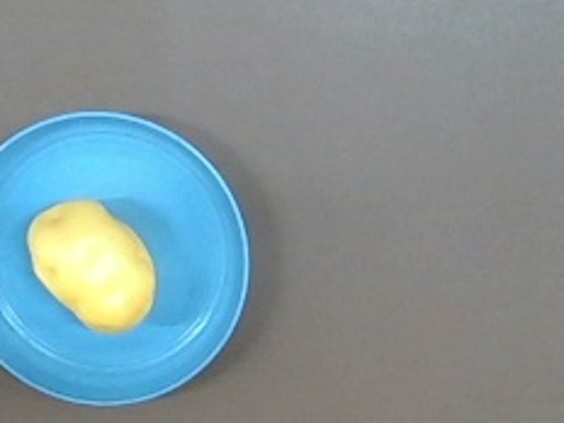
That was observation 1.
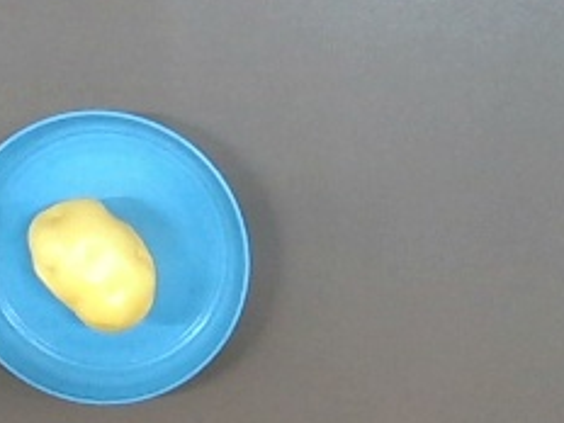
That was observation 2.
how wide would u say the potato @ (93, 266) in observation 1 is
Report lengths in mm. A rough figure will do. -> About 65 millimetres, judging by the image.
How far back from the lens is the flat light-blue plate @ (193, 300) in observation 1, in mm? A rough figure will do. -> 631 millimetres.
